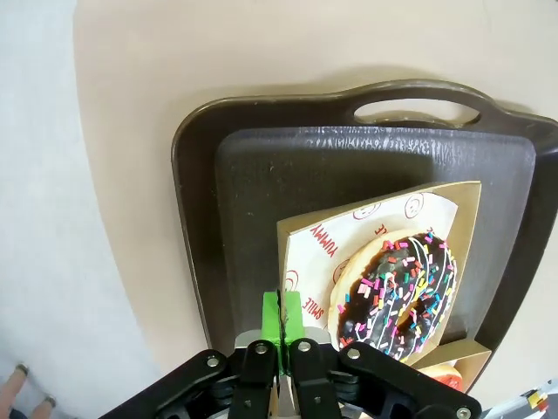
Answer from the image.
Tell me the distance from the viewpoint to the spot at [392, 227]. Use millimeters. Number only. 158
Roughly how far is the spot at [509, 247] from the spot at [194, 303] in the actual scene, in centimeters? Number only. 27.5
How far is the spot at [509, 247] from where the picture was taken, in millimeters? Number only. 226
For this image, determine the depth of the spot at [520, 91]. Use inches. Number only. 6.7
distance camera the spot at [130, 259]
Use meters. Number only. 0.223
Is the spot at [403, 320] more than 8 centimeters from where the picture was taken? yes
